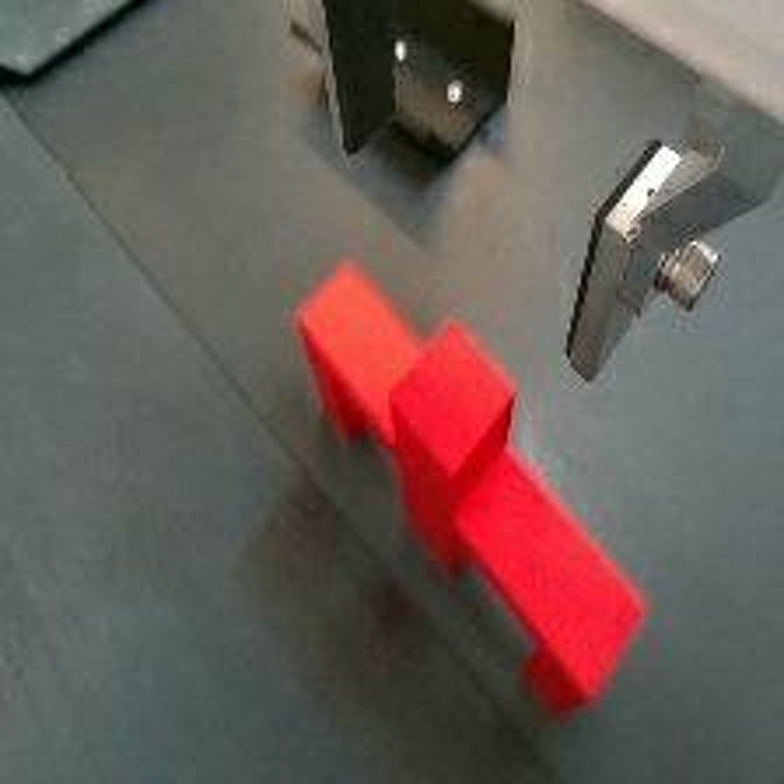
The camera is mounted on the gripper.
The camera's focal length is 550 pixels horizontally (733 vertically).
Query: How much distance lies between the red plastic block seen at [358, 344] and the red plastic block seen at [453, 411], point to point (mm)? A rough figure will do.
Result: 63mm
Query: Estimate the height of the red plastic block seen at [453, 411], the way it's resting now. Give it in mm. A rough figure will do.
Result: 101mm
